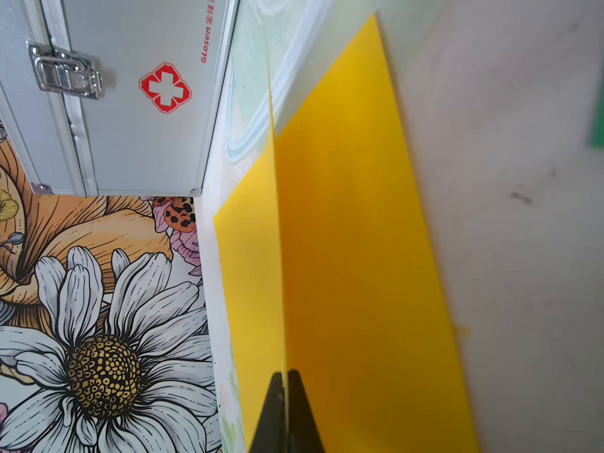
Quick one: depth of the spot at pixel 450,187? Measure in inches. 3.0 inches.
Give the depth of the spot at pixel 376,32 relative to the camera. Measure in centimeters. 9.1 centimeters.
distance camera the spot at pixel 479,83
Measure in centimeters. 7.0 centimeters.
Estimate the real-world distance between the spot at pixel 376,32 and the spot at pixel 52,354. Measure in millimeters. 439 millimeters.
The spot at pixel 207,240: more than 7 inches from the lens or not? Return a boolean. True
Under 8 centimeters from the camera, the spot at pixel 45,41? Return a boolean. False
